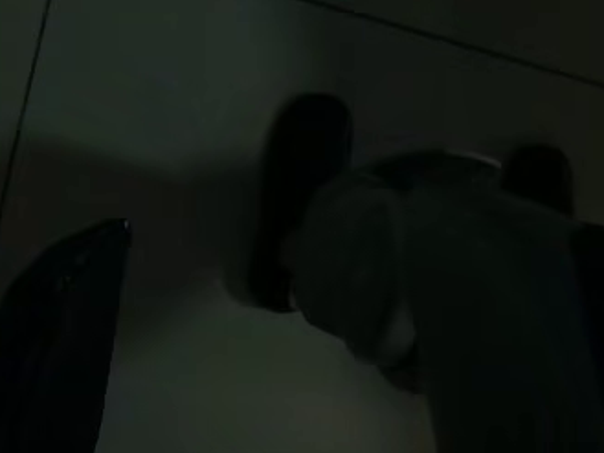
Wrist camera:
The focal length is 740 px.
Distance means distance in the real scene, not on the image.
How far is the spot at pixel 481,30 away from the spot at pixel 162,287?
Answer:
They're about 12.9in apart.
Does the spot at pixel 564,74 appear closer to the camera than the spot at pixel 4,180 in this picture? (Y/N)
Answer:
N
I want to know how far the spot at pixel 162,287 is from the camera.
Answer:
The camera is 22.4in from the spot at pixel 162,287.
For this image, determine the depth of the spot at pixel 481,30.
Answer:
Maybe 23.4in.
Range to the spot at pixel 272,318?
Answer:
Its depth is about 23.4in.
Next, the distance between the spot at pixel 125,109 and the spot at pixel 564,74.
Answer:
Around 14.5in.
